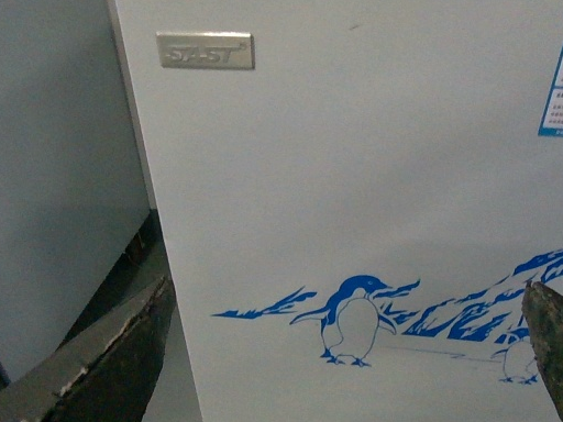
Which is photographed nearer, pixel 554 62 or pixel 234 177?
pixel 554 62

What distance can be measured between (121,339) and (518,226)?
1.132 ft

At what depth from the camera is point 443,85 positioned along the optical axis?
29.4cm

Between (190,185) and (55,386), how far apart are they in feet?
1.049

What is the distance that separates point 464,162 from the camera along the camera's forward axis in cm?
32.2

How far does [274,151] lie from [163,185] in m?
0.107

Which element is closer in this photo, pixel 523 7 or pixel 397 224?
pixel 523 7

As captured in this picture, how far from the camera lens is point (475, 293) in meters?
0.389

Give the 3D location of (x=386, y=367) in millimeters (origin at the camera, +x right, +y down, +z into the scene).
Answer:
(111, 165, 459)

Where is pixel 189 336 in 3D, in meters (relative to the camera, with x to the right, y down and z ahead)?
(-0.101, 0.139, 0.496)

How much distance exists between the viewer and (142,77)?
334mm

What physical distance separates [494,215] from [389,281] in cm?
10.9

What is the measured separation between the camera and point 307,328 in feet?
1.483

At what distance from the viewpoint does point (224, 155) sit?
358mm

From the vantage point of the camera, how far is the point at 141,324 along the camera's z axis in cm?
8.5

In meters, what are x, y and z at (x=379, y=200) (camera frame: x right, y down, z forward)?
(0.081, -0.009, 0.355)

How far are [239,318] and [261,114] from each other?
22.8cm

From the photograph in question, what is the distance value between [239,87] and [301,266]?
0.570 feet

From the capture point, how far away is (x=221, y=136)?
348 mm

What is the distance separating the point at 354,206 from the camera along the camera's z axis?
0.362 metres
